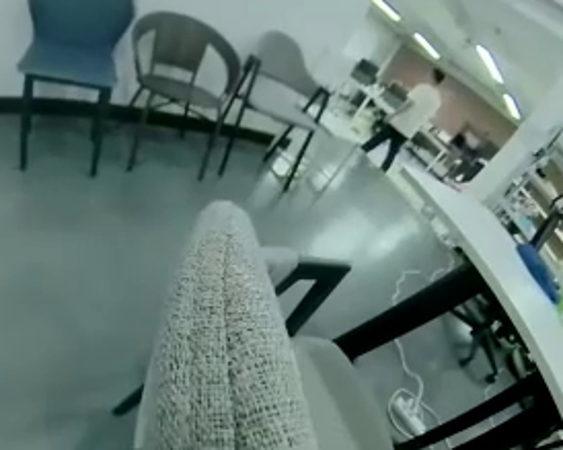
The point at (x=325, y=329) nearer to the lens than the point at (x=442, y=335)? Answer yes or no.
Yes.
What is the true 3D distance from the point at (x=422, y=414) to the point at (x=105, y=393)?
roughly 1.40 metres
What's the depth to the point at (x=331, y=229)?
I'd estimate 2.11 metres.
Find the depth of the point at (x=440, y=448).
It's about 1.25 metres away.
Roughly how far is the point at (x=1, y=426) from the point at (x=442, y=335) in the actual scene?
It comes to 2.34 metres.
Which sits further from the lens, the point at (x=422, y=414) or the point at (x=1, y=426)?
The point at (x=422, y=414) is the farther one.
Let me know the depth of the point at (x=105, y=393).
0.65 metres or so.
